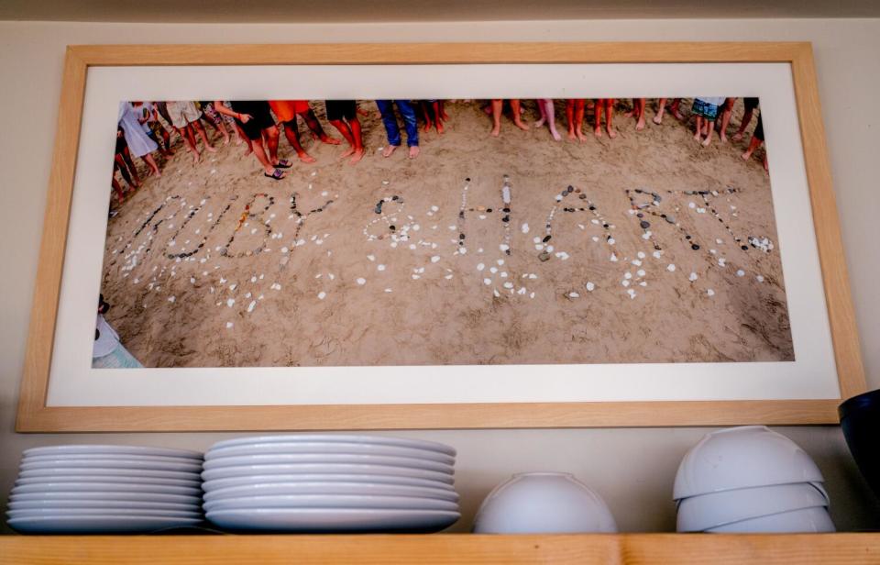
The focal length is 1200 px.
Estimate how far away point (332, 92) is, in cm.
162.3
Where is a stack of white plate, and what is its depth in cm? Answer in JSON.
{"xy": [330, 483], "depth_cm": 119.8}
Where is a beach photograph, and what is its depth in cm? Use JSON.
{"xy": [444, 236], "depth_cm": 155.5}
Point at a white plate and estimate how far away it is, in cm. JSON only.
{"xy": [331, 491], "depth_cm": 119.8}
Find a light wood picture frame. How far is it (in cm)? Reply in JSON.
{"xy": [434, 415], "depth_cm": 147.8}
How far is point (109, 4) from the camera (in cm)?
164.1
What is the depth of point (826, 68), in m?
1.66
